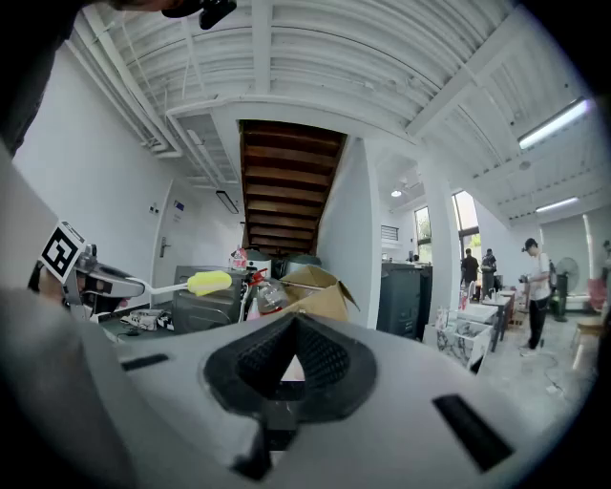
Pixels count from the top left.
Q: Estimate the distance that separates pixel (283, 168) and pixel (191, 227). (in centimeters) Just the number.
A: 220.7
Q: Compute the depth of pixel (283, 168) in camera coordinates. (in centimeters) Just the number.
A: 181.6
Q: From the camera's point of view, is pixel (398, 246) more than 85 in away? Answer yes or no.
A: yes
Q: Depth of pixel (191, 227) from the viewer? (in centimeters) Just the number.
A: 252.0
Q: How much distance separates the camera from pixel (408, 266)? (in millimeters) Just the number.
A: 1198
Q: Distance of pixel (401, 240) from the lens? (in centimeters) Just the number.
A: 391.7
